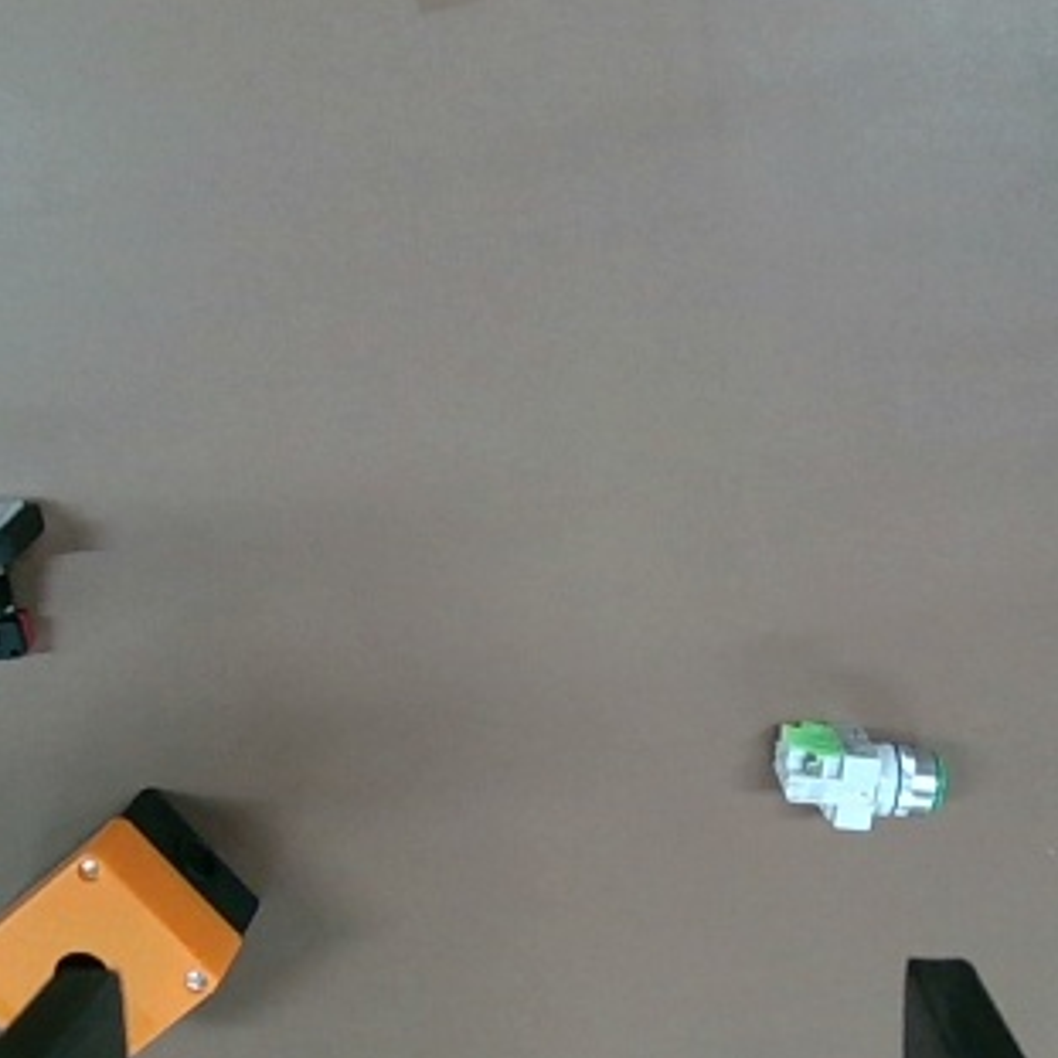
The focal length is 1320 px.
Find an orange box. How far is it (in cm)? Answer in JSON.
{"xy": [110, 910], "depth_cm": 48.4}
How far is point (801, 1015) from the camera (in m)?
0.562
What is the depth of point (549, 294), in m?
0.500
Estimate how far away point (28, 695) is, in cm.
53.3
